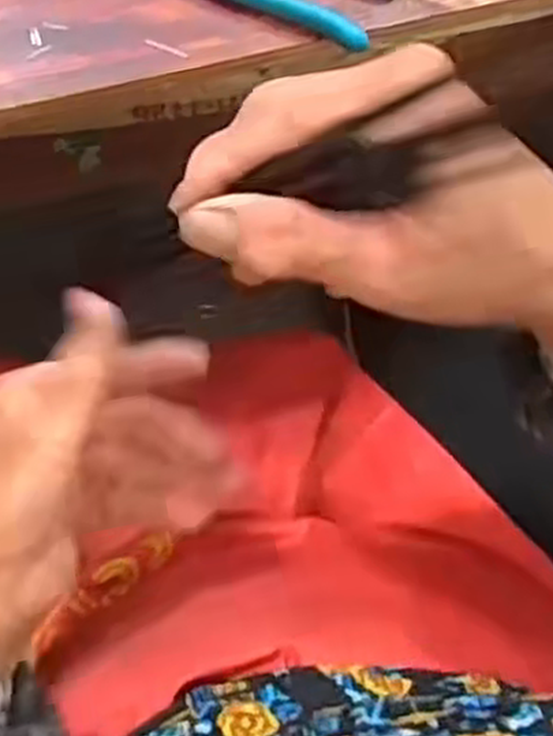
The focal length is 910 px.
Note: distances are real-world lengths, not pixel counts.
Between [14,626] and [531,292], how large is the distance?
0.231m

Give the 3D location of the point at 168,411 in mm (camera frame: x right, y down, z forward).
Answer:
(-47, 18, 395)

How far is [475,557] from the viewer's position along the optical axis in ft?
1.618

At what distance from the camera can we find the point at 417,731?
290 millimetres

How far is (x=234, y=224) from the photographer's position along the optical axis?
26.1 centimetres

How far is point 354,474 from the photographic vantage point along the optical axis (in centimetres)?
55.5

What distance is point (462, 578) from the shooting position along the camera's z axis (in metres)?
0.470

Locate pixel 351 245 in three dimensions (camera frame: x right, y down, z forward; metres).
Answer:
(0.020, -0.034, 0.253)

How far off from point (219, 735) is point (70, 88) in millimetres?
251

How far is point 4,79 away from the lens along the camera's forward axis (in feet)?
1.196

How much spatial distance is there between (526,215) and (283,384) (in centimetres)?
38.2

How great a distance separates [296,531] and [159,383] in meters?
0.127

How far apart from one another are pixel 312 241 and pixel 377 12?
172 millimetres

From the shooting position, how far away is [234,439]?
637 mm

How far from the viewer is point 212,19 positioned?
37.1 cm

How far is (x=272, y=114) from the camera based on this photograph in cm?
25.8

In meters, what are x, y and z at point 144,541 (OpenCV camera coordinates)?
(-0.070, 0.087, 0.488)

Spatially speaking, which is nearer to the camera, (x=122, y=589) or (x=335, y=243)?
(x=335, y=243)

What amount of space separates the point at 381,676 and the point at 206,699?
0.065 metres
